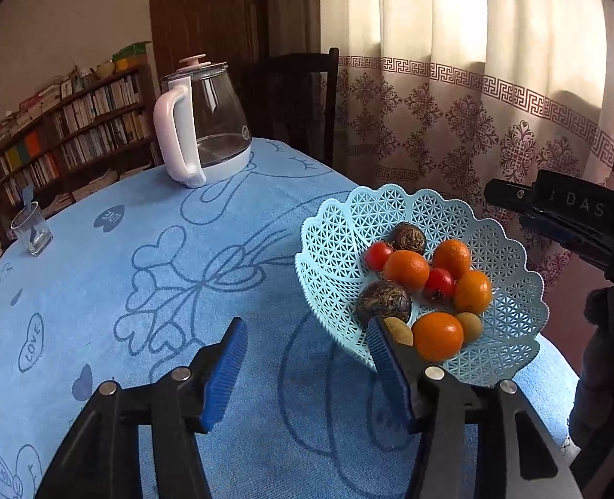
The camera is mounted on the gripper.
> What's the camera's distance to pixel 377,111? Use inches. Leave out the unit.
37.1
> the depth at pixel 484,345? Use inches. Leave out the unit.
6.4
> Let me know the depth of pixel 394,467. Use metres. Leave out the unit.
0.115
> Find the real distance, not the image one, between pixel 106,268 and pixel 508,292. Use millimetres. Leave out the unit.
432
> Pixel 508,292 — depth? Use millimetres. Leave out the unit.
187
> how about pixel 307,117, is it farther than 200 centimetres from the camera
no
